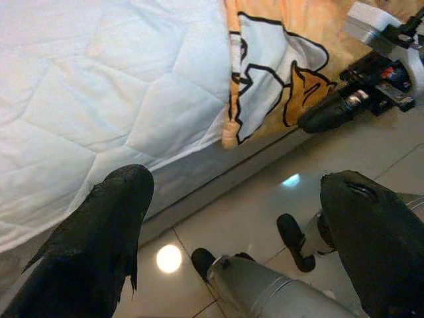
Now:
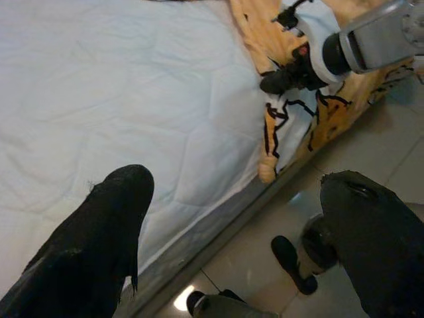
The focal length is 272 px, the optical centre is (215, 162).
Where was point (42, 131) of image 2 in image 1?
[3, 55]
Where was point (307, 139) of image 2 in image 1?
[280, 112]
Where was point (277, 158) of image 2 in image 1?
[240, 125]
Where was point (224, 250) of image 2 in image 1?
[199, 214]
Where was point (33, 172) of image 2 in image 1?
out of view
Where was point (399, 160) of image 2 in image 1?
[393, 158]
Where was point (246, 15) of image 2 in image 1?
out of view
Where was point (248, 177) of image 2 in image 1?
[209, 139]
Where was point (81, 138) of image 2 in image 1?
[41, 69]
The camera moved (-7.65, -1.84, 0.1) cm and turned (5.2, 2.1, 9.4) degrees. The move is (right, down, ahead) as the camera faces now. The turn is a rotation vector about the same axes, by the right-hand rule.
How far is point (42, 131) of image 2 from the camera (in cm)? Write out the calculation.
In image 1: (3, 55)
Lens distortion: small
Corrected for the turn = (3, 55) rotated by (-5.2, -2.1, -9.4) degrees = (-21, 116)
Disparity in x = -21 - 42 = -63 px
Pixels from centre = -21 - 215 = -236 px
Depth = (focal length * move right - pixels from centre * move ahead) / disparity = (272 * (-7.65) - (-236) * 0.1) / (-63) = (-2080.8 - (-23.6)) / (-63) = -2057.2 / (-63) = 32.7 cm
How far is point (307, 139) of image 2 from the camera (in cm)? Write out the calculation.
In image 1: (280, 112)
Lens distortion: small
Corrected for the turn = (280, 112) rotated by (-5.2, -2.1, -9.4) degrees = (262, 128)
Disparity in x = 262 - 307 = -45 px
Pixels from centre = 262 - 215 = 47 px
Depth = (focal length * move right - pixels from centre * move ahead) / disparity = (272 * (-7.65) - 47 * 0.1) / (-45) = (-2080.8 - 4.7) / (-45) = -2085.5 / (-45) = 46.3 cm
